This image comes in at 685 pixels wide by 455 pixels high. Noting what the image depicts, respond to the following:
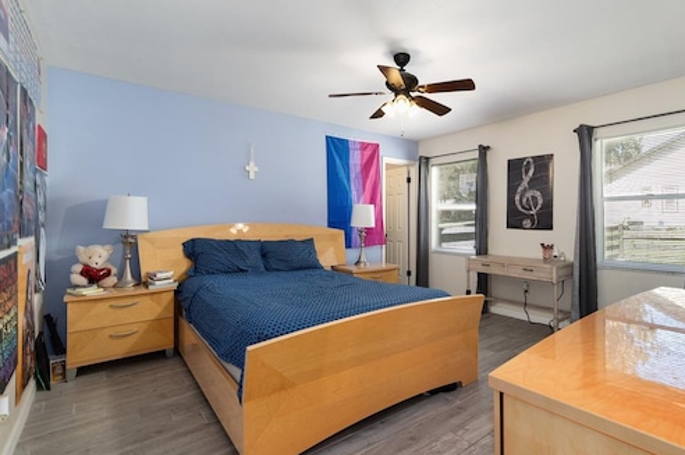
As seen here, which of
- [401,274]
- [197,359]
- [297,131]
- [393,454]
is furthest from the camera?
[401,274]

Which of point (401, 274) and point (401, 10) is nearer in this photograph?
point (401, 10)

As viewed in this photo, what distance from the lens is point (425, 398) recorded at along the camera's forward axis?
2371 mm

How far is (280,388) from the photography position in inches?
67.4

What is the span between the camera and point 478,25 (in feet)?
7.13

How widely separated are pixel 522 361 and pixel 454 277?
4.07m

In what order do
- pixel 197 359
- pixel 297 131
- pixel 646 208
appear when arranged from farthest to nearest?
pixel 297 131 → pixel 646 208 → pixel 197 359

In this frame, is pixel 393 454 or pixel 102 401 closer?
pixel 393 454

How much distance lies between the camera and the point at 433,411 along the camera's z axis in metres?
2.21

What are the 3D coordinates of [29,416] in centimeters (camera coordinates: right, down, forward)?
(-181, 110, 235)

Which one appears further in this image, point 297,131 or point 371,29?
point 297,131

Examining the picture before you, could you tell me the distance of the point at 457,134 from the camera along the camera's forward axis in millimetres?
4766

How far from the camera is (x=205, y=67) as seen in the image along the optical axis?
120 inches

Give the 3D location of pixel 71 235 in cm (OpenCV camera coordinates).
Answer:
(-223, 6, 327)

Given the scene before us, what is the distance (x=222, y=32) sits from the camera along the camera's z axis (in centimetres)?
247

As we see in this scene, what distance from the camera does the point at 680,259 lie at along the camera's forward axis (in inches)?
114

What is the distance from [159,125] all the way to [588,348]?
378 cm

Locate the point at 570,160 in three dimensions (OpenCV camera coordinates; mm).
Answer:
(2394, -701, 3556)

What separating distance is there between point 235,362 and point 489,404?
156 centimetres

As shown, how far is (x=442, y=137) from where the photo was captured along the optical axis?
5.01 meters

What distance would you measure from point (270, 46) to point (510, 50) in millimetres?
1723

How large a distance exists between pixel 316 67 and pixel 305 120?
1.47 m

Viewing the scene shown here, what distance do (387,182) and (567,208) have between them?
2.81m
